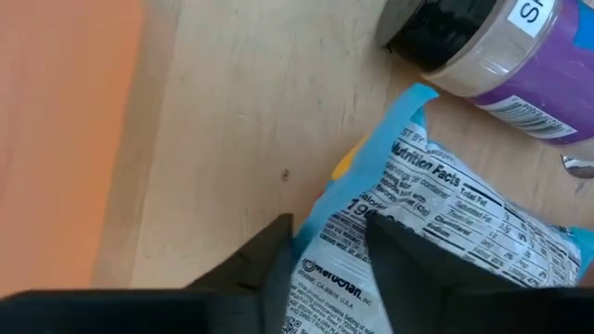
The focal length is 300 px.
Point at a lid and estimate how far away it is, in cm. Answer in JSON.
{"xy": [428, 28], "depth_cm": 9.8}
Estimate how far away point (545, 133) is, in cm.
11.9
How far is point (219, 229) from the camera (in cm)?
13.3
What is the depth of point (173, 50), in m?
0.12
